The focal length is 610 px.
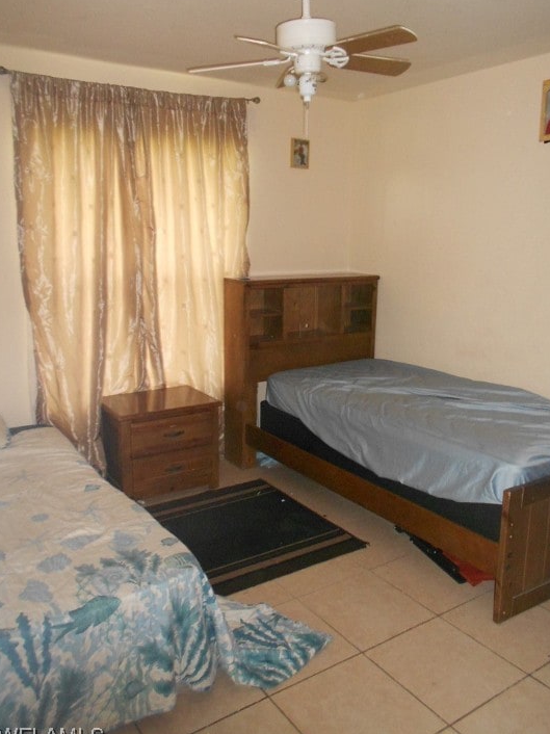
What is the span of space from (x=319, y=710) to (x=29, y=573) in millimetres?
1044

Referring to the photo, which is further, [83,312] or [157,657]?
[83,312]

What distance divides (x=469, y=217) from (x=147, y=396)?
2248mm

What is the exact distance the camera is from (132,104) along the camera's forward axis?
3.49m

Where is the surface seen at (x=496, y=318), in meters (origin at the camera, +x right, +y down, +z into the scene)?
(1.31, -0.29, 3.59)

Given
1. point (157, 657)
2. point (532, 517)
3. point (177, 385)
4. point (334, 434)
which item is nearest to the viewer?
point (157, 657)

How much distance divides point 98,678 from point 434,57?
10.7 feet

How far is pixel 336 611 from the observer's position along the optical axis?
2.54m

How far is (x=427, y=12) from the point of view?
2.59 meters

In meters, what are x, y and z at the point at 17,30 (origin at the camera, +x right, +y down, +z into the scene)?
(-1.23, -1.61, 2.88)

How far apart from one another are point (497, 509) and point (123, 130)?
2820mm

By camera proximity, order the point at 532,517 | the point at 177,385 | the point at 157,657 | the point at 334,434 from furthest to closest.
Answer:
the point at 177,385
the point at 334,434
the point at 532,517
the point at 157,657

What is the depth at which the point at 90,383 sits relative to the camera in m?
3.62

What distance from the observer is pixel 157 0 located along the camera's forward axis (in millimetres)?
2474

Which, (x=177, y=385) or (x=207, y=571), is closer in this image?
(x=207, y=571)

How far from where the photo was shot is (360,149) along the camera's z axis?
4427 mm

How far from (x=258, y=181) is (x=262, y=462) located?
1.90 m

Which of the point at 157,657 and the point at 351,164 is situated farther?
the point at 351,164

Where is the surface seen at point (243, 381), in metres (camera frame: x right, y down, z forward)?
(-0.20, 0.09, 3.91)

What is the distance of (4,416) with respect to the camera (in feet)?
11.4

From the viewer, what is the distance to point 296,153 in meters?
4.21

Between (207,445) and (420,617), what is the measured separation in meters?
1.62

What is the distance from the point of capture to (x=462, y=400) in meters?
3.22
